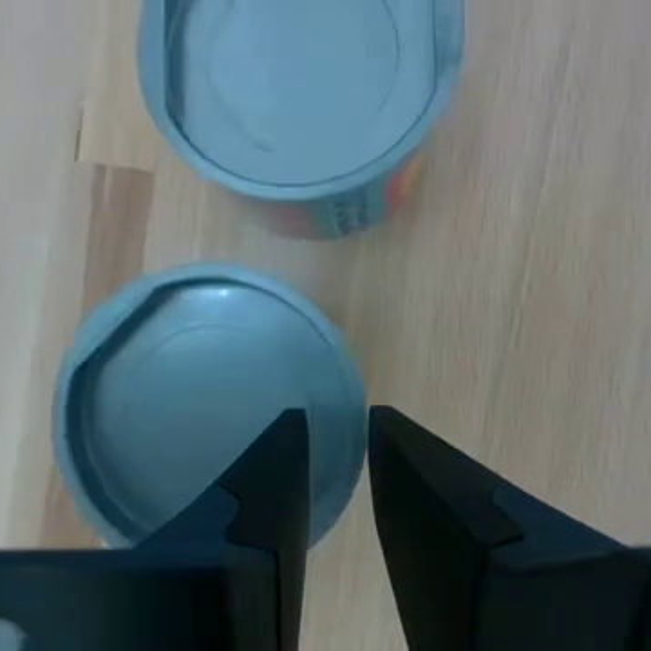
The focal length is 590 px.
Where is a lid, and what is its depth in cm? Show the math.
Location: (207, 351)
Endpoints: (56, 405), (363, 402)
Size in the image = √((363 − 56)² + (405 − 402)²) = 307 px
Real size ≈ 6.3 cm
Depth = focal length × real size ÷ size in the image = 590 × 6.3 ÷ 307 = 12.1 cm
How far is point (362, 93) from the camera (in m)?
0.119
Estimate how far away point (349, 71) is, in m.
0.120
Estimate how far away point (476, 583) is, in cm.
6.1
